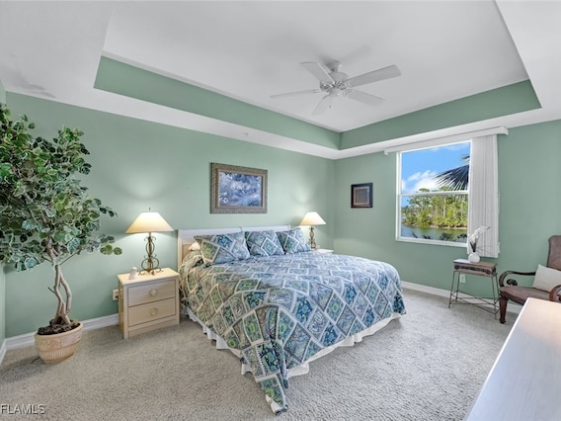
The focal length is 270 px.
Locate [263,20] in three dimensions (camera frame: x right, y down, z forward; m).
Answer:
(-0.13, -1.45, 2.09)

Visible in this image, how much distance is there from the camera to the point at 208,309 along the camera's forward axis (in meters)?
2.74

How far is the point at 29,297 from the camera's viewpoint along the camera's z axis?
9.21 feet

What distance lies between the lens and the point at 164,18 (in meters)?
2.11

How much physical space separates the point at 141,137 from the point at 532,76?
4.01 meters

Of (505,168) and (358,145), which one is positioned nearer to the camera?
(505,168)

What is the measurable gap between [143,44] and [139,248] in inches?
86.4

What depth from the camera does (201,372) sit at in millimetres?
2254

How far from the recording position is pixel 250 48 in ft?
8.09

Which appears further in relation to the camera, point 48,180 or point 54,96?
point 54,96

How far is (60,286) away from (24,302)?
326mm

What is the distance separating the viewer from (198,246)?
3.55 metres

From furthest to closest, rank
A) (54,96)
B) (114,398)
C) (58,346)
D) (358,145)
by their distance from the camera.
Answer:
(358,145)
(54,96)
(58,346)
(114,398)

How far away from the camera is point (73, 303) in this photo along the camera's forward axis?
9.85 ft

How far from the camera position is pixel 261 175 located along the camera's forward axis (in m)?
4.48

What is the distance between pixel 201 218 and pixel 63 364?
205 centimetres

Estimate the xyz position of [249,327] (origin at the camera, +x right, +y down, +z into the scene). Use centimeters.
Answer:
(-24, 91, 214)

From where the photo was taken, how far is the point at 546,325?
127cm

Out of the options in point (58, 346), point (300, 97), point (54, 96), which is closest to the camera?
point (58, 346)

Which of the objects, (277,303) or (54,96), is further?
(54,96)

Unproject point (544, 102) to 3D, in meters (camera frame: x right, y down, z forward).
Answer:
(2.72, -1.11, 2.68)

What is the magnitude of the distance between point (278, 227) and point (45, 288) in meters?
2.98

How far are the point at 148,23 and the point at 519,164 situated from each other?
4.36 meters
